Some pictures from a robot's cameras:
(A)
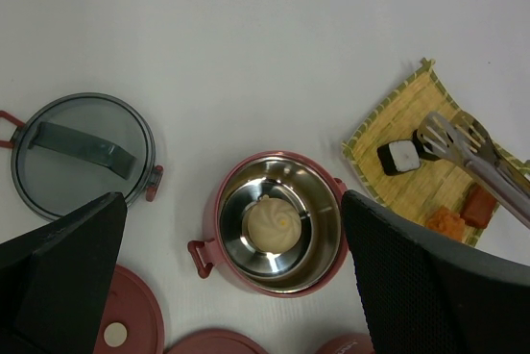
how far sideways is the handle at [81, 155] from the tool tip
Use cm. 13.8 cm left
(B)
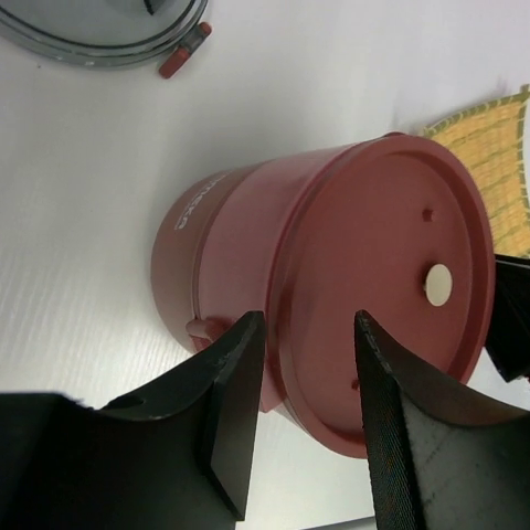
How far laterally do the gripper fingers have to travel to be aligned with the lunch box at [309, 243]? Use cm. 0.1 cm right
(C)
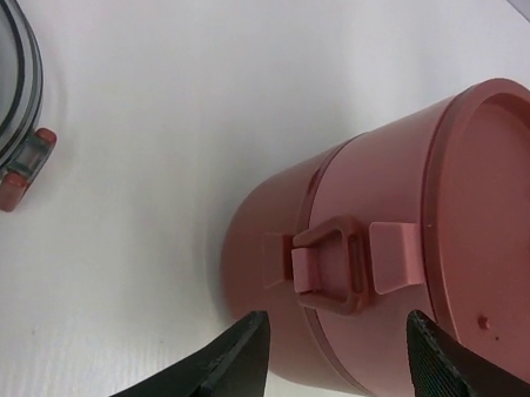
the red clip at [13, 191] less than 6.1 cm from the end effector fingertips no
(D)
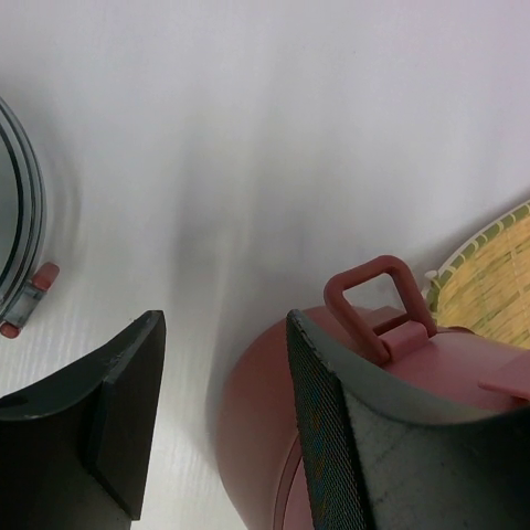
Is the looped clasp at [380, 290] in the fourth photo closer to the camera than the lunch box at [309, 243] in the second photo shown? no
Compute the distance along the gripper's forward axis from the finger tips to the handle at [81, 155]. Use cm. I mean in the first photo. 13.8 cm
